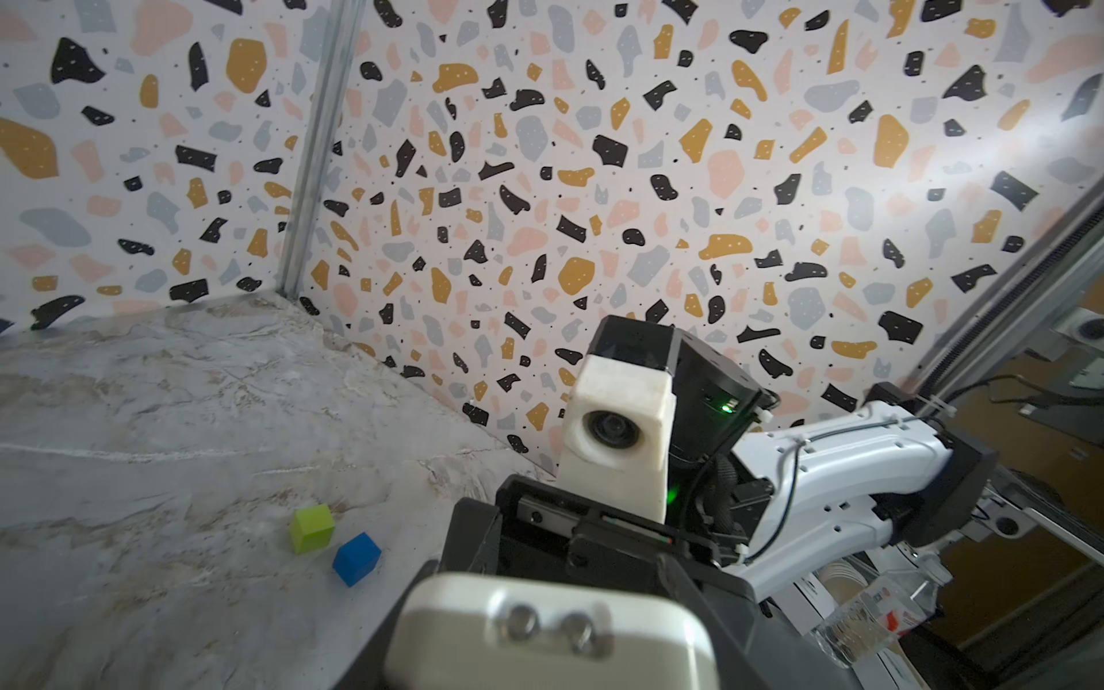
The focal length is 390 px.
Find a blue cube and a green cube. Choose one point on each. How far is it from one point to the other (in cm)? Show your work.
Blue cube: pixel (358, 556), depth ≈ 39.0 cm
Green cube: pixel (312, 523), depth ≈ 39.4 cm
Difference across the image ≈ 5.7 cm
Depth difference = 39.4 − 39.0 = 0.4 cm
Distance = √(difference across the image² + depth difference²) = √(5.7² + 0.4²) = 5.7 cm
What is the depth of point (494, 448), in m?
0.676
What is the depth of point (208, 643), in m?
0.310
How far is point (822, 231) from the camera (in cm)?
58.3
